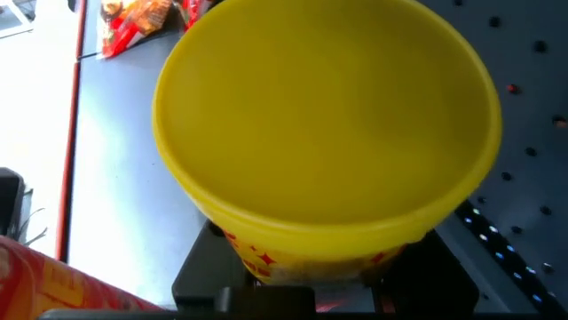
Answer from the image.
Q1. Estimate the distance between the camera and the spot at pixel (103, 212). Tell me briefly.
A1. The depth of the spot at pixel (103, 212) is 29.0 centimeters.

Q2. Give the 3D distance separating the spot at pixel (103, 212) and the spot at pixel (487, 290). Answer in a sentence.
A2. The estimated distance from the spot at pixel (487, 290) to the spot at pixel (103, 212) is 33.1 centimeters.

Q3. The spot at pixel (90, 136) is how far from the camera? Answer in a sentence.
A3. The camera's distance to the spot at pixel (90, 136) comes out to 35.5 centimeters.

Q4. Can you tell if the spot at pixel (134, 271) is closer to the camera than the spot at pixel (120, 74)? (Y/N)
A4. Y

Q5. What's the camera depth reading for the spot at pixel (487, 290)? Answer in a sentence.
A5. The camera is separated from the spot at pixel (487, 290) by 18.3 centimeters.

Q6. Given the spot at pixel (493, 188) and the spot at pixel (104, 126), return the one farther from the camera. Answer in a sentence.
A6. In this photo, of the spot at pixel (493, 188) and the spot at pixel (104, 126), the more distant one is the spot at pixel (104, 126).

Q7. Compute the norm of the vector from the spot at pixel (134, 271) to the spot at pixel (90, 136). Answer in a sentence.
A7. From the spot at pixel (134, 271) to the spot at pixel (90, 136) it is 19.4 centimeters.

